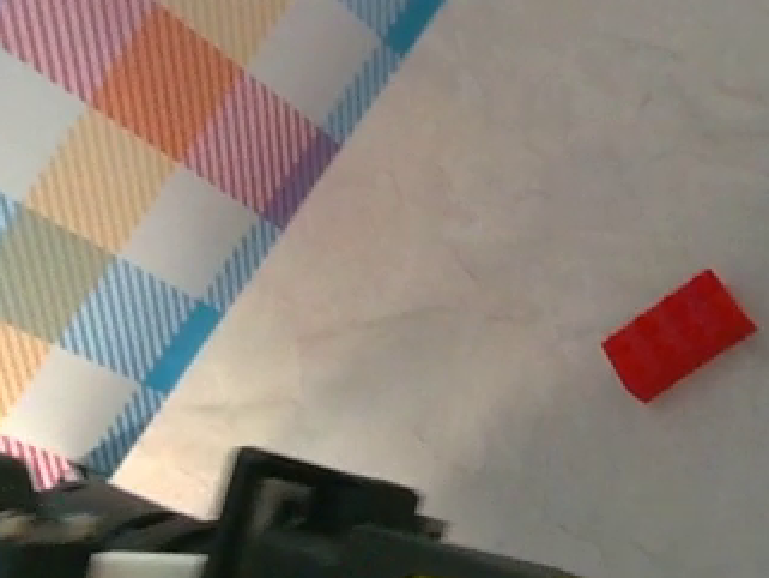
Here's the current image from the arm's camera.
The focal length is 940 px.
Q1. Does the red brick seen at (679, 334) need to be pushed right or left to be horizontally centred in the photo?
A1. Left.

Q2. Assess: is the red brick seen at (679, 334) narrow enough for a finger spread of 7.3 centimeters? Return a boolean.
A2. True

